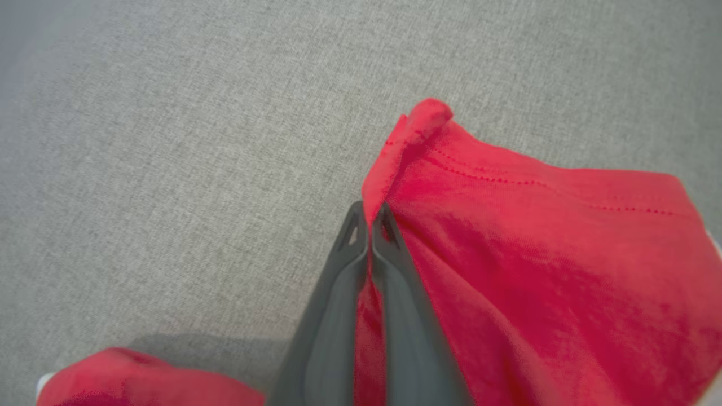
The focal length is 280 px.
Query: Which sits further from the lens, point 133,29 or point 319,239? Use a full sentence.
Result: Comparing how far point 319,239 and point 133,29 are from the camera, the farther is point 133,29.
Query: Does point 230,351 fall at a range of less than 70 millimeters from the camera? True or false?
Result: False
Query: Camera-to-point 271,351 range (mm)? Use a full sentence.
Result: The photo places point 271,351 at a depth of 101 millimeters.
